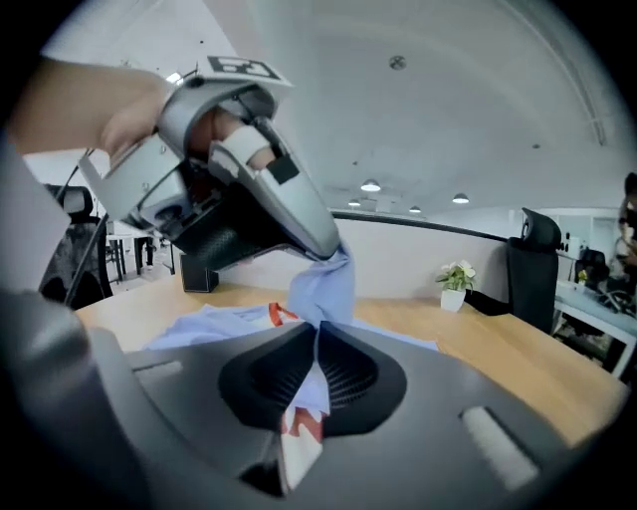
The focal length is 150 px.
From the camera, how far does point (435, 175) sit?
4014mm

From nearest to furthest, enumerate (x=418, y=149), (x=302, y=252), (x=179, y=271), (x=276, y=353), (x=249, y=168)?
(x=276, y=353) < (x=249, y=168) < (x=302, y=252) < (x=179, y=271) < (x=418, y=149)

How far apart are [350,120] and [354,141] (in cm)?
74.7

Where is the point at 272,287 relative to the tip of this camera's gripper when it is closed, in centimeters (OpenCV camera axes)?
(-14.0, 7.1, 36.4)

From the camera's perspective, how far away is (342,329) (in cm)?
7.4

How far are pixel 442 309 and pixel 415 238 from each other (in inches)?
9.15

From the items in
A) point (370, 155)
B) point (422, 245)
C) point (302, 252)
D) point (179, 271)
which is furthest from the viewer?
point (370, 155)

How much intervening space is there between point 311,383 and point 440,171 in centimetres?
596.1

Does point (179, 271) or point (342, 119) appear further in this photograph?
point (342, 119)

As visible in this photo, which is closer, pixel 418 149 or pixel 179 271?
pixel 179 271

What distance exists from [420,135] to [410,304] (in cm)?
419.0

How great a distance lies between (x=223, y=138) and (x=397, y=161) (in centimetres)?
519.5

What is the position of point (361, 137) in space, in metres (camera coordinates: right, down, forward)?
(1.106, -2.770, 3.174)

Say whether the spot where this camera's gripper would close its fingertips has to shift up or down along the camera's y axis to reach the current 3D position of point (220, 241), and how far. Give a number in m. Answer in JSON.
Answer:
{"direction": "up", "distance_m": 0.060}

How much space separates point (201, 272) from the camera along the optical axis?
1.202ft

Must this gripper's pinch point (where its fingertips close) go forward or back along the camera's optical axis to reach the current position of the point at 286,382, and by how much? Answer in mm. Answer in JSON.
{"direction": "back", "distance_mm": 48}

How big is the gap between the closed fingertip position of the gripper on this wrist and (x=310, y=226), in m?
0.070

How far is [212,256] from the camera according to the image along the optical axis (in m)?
0.115

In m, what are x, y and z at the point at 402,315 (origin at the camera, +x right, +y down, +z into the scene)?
(0.223, 0.173, 0.345)

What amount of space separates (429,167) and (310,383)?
5.663m

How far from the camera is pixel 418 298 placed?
441 millimetres

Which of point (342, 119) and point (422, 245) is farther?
point (342, 119)

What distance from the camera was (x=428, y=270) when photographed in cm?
43.1

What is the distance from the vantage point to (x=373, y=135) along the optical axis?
3035 mm

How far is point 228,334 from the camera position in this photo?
22.7 centimetres

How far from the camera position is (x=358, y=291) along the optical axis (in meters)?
0.455

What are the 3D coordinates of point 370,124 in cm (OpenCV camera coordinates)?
(118.6, -278.2, 267.5)
